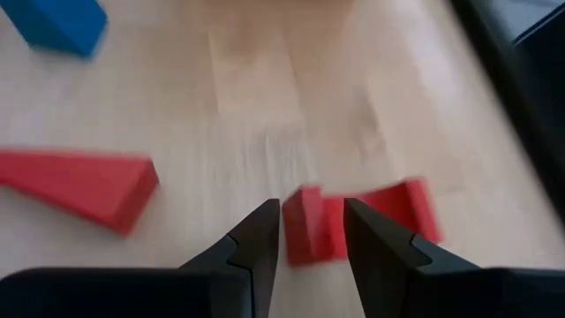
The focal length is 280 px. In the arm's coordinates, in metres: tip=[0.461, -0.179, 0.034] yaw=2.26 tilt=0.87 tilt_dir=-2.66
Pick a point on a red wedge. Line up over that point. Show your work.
Red wedge: pixel (79, 185)
Spot straight below the gripper: (308, 210)
Error right in the image ≈ -0.079 m
Error up in the image ≈ 0.000 m
Image right, in the arm's axes = (cos(yaw), sin(yaw)) = (cos(2.26), sin(2.26)) = (-0.636, 0.772)
Image up, in the arm's axes = (-sin(yaw), cos(yaw)) = (-0.772, -0.636)
Move = error right * image right + error up * image up = -0.079 * (-0.636, 0.772) + 0.000 * (-0.772, -0.636) = (0.050, -0.061) m
Target = tip + move = (0.461, -0.179) + (0.050, -0.061) = (0.511, -0.240) m
Distance to move = sqrt(0.050^2 + (-0.061)^2) = 0.079 m
Lined up before moving (within 0.02 m)? 0.079 >= 0.02, so no
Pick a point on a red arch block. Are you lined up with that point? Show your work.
Red arch block: pixel (334, 228)
Spot straight below the gripper: (308, 210)
Error right in the image ≈ 0.013 m
Error up in the image ≈ -0.004 m
Image right, in the arm's axes = (cos(yaw), sin(yaw)) = (cos(2.26), sin(2.26)) = (-0.636, 0.772)
Image up, in the arm's axes = (-sin(yaw), cos(yaw)) = (-0.772, -0.636)
Move = error right * image right + error up * image up = 0.013 * (-0.636, 0.772) + (-0.004) * (-0.772, -0.636) = (-0.005, 0.013) m
Target = tip + move = (0.461, -0.179) + (-0.005, 0.013) = (0.456, -0.166) m
Distance to move = sqrt((-0.005)^2 + 0.013^2) = 0.014 m
Lined up (within 0.02 m)? 0.014 < 0.02, so yes
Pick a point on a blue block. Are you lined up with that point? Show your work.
Blue block: pixel (57, 21)
Spot straight below the gripper: (308, 210)
Error right in the image ≈ -0.111 m
Error up in the image ≈ 0.075 m
Image right, in the arm's axes = (cos(yaw), sin(yaw)) = (cos(2.26), sin(2.26)) = (-0.636, 0.772)
Image up, in the arm's axes = (-sin(yaw), cos(yaw)) = (-0.772, -0.636)
Move = error right * image right + error up * image up = -0.111 * (-0.636, 0.772) + 0.075 * (-0.772, -0.636) = (0.013, -0.133) m
Target = tip + move = (0.461, -0.179) + (0.013, -0.133) = (0.474, -0.312) m
Distance to move = sqrt(0.013^2 + (-0.133)^2) = 0.134 m
Lined up (within 0.02 m)? 0.134 >= 0.02, so no
